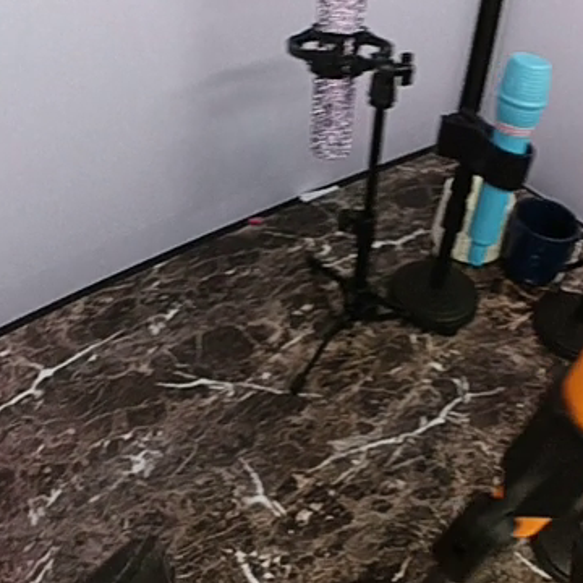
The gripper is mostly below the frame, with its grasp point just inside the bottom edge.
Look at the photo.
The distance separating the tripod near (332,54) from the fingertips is 17 inches.
